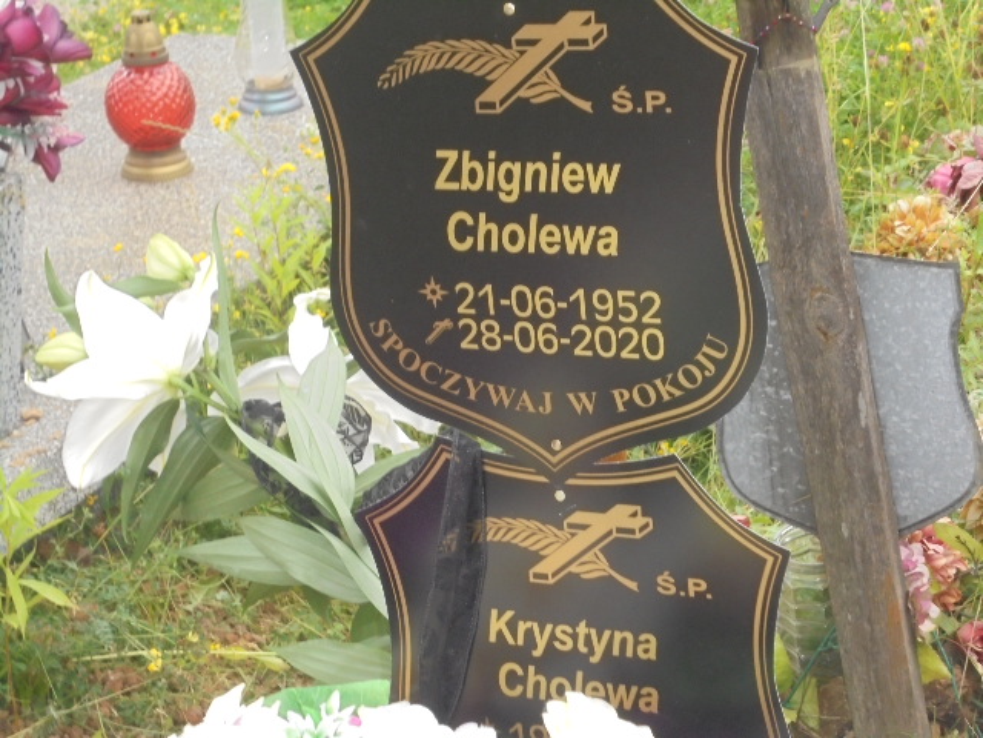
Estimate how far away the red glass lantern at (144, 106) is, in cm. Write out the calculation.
Endpoints: (149, 11), (149, 182)
Real span ≈ 23.6 cm
Apparent span = 182 - 11 = 171 px
Focal length ≈ 2350 px
Distance = focal length · real span / apparent span = 2350 · 23.6 / 171 = 324.3 cm
